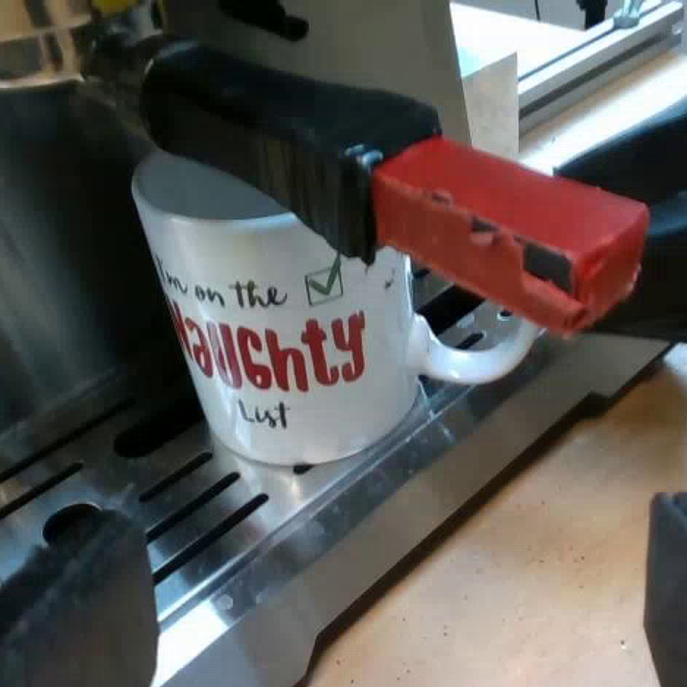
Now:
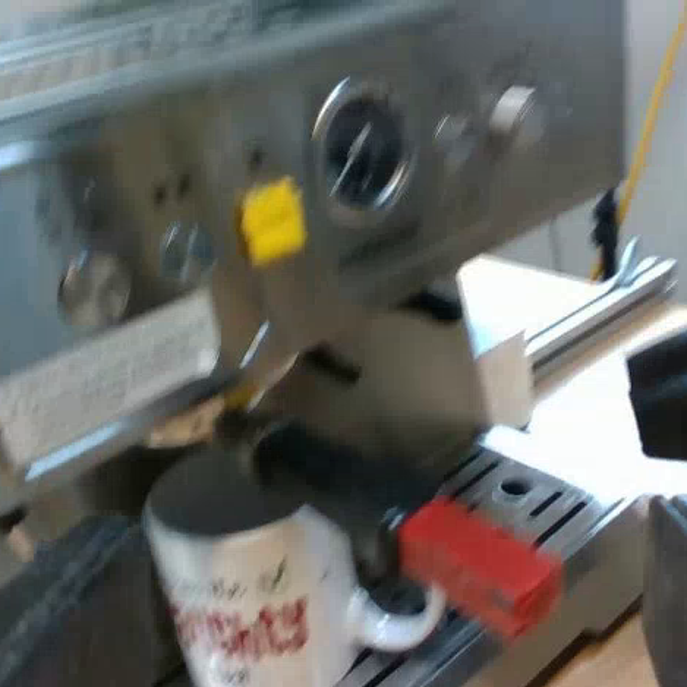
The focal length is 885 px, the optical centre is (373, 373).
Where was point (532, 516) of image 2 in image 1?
hidden
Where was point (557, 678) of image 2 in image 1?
[546, 455]
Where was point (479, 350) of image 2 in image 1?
[461, 71]
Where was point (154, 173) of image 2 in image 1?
out of view
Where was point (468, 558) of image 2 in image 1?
[487, 207]
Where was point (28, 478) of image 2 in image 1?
out of view
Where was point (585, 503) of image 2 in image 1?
hidden
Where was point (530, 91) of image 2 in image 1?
out of view
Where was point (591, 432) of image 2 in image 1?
hidden
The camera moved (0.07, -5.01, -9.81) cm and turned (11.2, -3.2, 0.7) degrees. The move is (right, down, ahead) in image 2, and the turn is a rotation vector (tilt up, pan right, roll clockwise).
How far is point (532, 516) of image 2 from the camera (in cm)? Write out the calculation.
Match in image 1: hidden, so can't triangulate
Depth: about 47.9 cm
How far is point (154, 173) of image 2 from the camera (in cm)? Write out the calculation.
Match in image 1: out of view, so can't triangulate
Depth: about 25.3 cm
